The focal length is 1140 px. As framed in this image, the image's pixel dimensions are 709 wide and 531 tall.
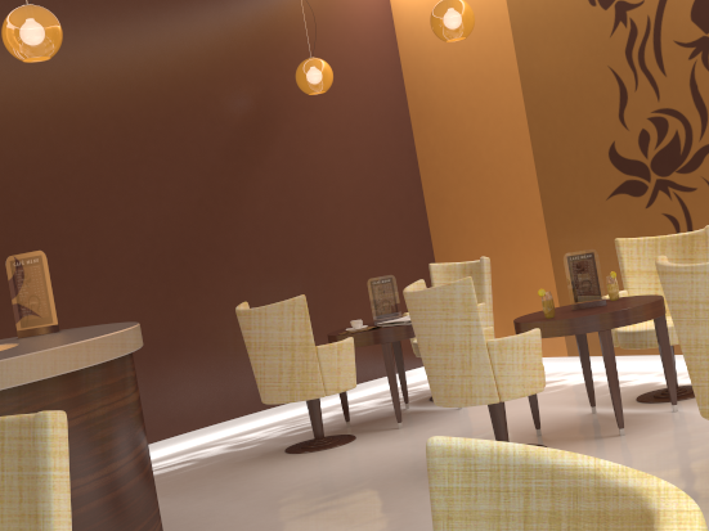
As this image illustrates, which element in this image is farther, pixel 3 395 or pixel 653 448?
pixel 653 448

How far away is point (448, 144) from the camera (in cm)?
983

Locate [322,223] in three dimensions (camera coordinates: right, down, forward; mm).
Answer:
(-266, -359, 9623)

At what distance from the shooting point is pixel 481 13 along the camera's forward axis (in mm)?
9200

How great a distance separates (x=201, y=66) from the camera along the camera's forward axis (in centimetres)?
905

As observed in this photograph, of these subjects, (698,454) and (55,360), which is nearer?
(55,360)

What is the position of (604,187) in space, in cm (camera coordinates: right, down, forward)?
(186, -58, 838)

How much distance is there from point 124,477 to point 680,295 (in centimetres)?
229

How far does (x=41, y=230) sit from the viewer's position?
7.97m

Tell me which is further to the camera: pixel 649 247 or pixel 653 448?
pixel 649 247

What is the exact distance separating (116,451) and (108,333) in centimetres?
46

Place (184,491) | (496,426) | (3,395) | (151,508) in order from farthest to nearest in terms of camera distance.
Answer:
1. (184,491)
2. (496,426)
3. (151,508)
4. (3,395)

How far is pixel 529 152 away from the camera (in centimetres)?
899

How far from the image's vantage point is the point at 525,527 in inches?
55.5

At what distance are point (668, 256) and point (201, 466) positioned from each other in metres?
3.37

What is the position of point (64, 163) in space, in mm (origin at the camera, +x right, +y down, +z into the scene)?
(-2028, -718, 8166)

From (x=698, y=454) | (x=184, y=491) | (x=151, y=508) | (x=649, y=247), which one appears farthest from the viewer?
(x=649, y=247)

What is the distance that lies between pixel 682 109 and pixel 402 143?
10.2ft

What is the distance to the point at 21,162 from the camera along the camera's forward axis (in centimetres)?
791

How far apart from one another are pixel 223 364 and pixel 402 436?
6.70 feet

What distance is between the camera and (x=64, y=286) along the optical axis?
8.06m

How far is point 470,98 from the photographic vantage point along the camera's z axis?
9.49 m

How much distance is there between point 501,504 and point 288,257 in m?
8.00
